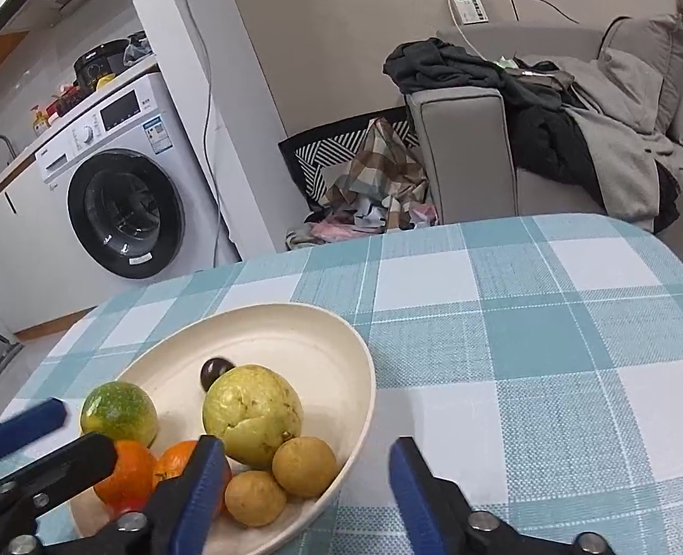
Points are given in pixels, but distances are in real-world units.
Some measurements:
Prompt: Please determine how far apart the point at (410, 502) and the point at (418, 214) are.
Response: 109.1 cm

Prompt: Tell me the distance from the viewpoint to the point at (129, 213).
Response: 132.0 cm

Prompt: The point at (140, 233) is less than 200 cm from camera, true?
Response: yes

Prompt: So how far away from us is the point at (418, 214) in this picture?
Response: 112.8 cm

